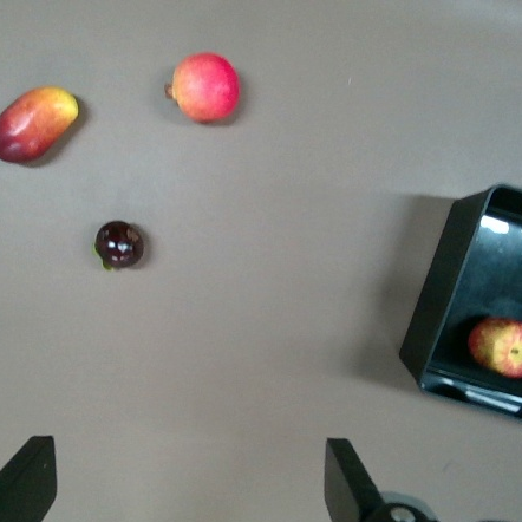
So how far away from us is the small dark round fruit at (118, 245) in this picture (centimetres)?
Roughly 55.7 cm
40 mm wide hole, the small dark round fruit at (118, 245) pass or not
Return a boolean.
False
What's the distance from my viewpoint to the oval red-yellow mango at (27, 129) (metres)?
Roughly 0.543 m
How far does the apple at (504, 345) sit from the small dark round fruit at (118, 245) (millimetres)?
Roughly 472 mm
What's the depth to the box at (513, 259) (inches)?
Roughly 22.8 in
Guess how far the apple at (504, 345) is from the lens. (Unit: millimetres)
Roughly 530 mm
